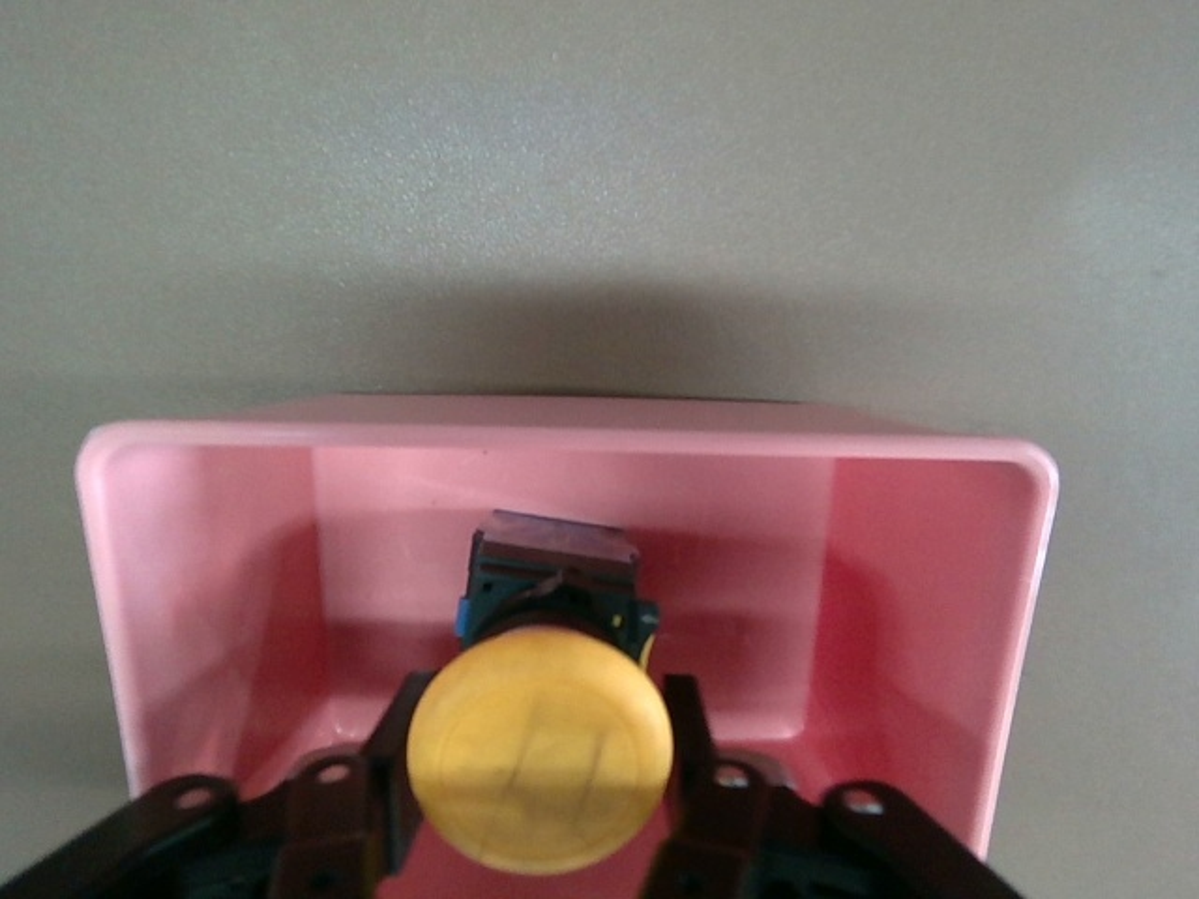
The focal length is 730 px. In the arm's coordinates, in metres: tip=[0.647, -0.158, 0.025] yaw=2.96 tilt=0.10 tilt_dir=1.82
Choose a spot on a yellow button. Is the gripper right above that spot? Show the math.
Yellow button: pixel (538, 750)
Spot straight below the gripper: (556, 716)
Error right in the image ≈ -0.001 m
Error up in the image ≈ 0.026 m, after correcting for the viewing angle (in raw pixels, the point is below the landing spot)
Image right, in the arm's axes = (cos(yaw), sin(yaw)) = (cos(2.96), sin(2.96)) = (-0.984, 0.181)
Image up, in the arm's axes = (-sin(yaw), cos(yaw)) = (-0.181, -0.984)
Move = error right × image right + error up × image up = -0.001 × (-0.984, 0.181) + 0.026 × (-0.181, -0.984) = (-0.004, -0.026) m
New position = tip + move = (0.647, -0.158) + (-0.004, -0.026) = (0.643, -0.184) m
Distance to move = √((-0.004)² + (-0.026)²) = 0.026 m
Lined up (within 0.02 m)? 0.026 ≥ 0.02, so no
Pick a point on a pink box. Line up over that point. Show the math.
Pink box: pixel (207, 560)
Spot straight below the gripper: (556, 716)
Error right in the image ≈ -0.060 m
Error up in the image ≈ 0.049 m
Image right, in the arm's axes = (cos(yaw), sin(yaw)) = (cos(2.96), sin(2.96)) = (-0.984, 0.181)
Image up, in the arm's axes = (-sin(yaw), cos(yaw)) = (-0.181, -0.984)
Move = error right × image right + error up × image up = -0.060 × (-0.984, 0.181) + 0.049 × (-0.181, -0.984) = (0.050, -0.059) m
New position = tip + move = (0.647, -0.158) + (0.050, -0.059) = (0.697, -0.217) m
Distance to move = √(0.050² + (-0.059)²) = 0.077 m
Lined up before the move (within 0.02 m)? 0.077 ≥ 0.02, so no
